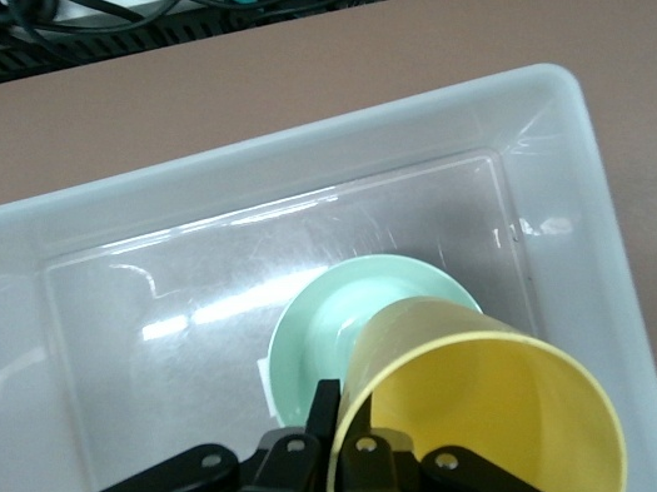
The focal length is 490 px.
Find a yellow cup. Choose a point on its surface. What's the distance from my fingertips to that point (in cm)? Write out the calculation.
Where the fingertips would meet: at (342, 427), depth ~ 16.4 cm
Yellow cup: at (453, 377), depth ~ 21.2 cm
Forward = object depth - fingertip depth = 21.2 - 16.4 = 4.8 cm
Right of the fingertips ~ 4.5 cm
Down from the fingertips ~ -0.4 cm
Straight-line distance = sqrt(forward**2 + right**2 + down**2) = sqrt(4.8**2 + 4.5**2 + (-0.4)**2) = 6.6 cm
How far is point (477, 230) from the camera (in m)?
0.297
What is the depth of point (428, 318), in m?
0.161
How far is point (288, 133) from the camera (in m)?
0.202
